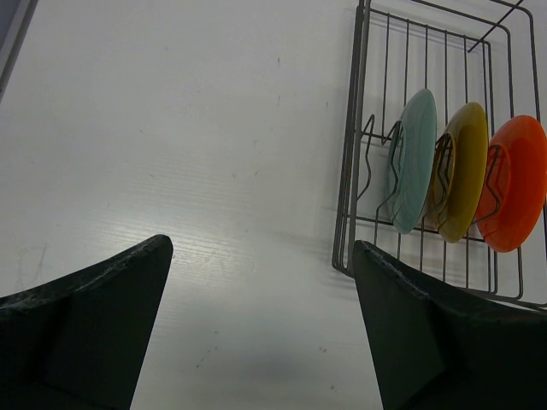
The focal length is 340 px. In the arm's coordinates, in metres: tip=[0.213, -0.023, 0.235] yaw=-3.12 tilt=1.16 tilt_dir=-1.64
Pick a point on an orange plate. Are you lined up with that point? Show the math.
Orange plate: pixel (517, 179)
Spot straight below the gripper: (226, 276)
Gap right in the image ≈ 0.272 m
Gap up in the image ≈ 0.090 m
Image right, in the arm's axes = (cos(yaw), sin(yaw)) = (cos(-3.12), sin(-3.12)) = (-1.000, -0.022)
Image up, in the arm's axes = (-sin(yaw), cos(yaw)) = (0.022, -1.000)
Move = gap right × image right + gap up × image up = 0.272 × (-1.000, -0.022) + 0.090 × (0.022, -1.000) = (-0.270, -0.096) m
Target = tip + move = (0.213, -0.023) + (-0.270, -0.096) = (-0.057, -0.119) m
Length of the move = √((-0.270)² + (-0.096)²) = 0.287 m
Lined up (within 0.02 m)? 0.287 ≥ 0.02, so no
